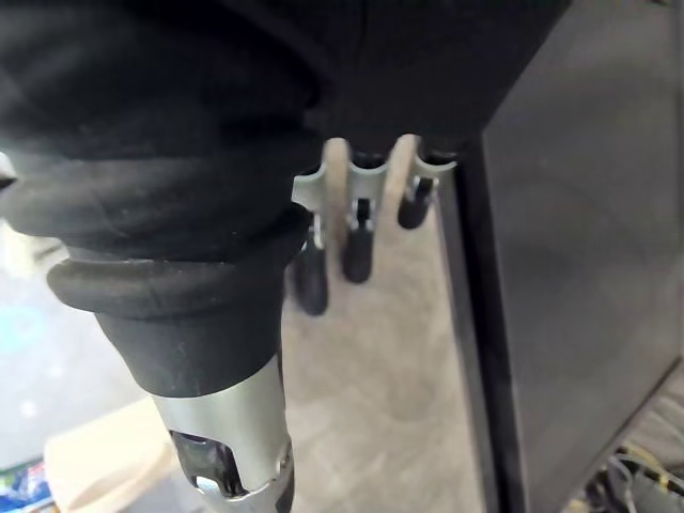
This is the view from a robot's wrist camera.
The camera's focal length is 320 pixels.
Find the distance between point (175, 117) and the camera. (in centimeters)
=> 3.9 cm.
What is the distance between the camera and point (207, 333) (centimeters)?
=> 6.2 cm.
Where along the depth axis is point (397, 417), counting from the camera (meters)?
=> 0.203 m.
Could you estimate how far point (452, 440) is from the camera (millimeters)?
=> 229 mm.
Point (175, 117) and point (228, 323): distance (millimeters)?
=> 38 mm.
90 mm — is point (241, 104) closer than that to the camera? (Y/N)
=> Y.
